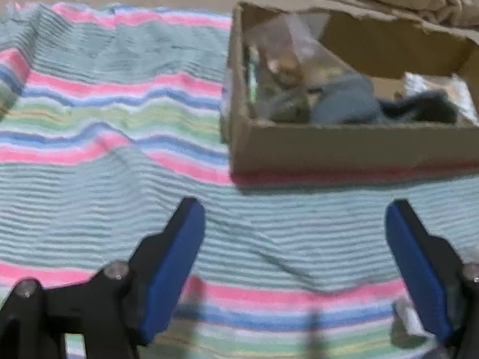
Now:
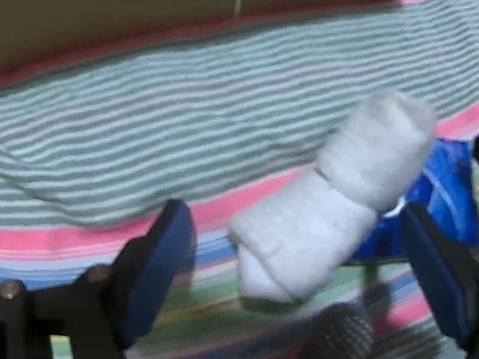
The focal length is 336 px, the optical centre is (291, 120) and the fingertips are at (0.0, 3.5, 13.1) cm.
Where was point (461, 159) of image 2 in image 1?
out of view
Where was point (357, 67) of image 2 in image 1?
[470, 212]
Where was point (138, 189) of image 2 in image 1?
[354, 274]
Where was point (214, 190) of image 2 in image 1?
[392, 278]
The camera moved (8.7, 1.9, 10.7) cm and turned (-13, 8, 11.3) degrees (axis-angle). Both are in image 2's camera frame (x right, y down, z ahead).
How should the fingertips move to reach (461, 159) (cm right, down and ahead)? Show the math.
Match in image 1: out of view, so can't triangulate
Depth ≈ 14.9 cm
Right of the camera ≈ 8.3 cm
Down from the camera ≈ 1.9 cm
Offset = (right, down, depth) − fingertips = (8.3, 1.9, 14.9) − (0.0, 3.5, 13.1) = (8.3, -1.6, 1.8) cm
Between the fingers? no
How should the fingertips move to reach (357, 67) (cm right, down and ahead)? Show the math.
Match in image 1: (470, 212)
Lens distortion: too large to triangulate
Depth ≈ 17.2 cm
Right of the camera = (x − centre x) × depth / focal length = (357 − 291) × 17.2 / 336 = 3.4 cm
Down from the camera = (y − centre y) × depth / focal length = (67 − 120) × 17.2 / 336 = -2.7 cm
Offset = (right, down, depth) − fingertips = (3.4, -2.7, 17.2) − (0.0, 3.5, 13.1) = (3.4, -6.2, 4.1) cm
Between the fingers? no
